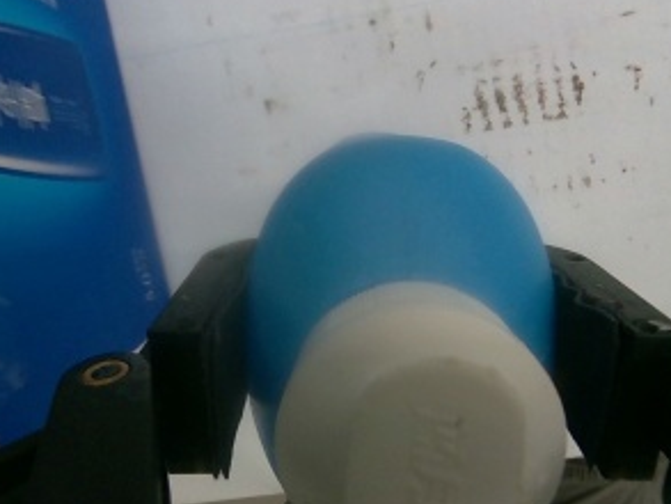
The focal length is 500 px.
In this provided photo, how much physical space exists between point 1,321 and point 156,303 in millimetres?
128

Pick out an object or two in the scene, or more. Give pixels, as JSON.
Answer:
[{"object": "blue bottle", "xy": [392, 243]}]

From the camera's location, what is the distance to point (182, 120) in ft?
0.975

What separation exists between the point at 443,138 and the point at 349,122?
57 millimetres

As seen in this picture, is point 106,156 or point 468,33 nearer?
point 106,156

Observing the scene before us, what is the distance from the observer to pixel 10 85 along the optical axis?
190 millimetres

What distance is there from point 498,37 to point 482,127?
0.051 metres

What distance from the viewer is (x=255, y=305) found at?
88mm

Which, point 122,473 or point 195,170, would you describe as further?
point 195,170

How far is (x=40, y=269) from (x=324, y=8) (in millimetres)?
202

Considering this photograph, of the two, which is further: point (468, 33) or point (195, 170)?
point (195, 170)

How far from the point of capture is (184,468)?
76 millimetres

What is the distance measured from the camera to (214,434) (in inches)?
2.95

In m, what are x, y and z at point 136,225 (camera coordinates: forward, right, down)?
(0.285, -0.114, -0.015)

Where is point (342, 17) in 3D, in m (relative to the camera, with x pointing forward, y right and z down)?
(0.282, 0.004, -0.135)

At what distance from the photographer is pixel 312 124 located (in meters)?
0.295

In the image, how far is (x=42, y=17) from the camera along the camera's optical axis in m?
0.217

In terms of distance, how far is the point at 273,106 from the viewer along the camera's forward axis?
0.294 m
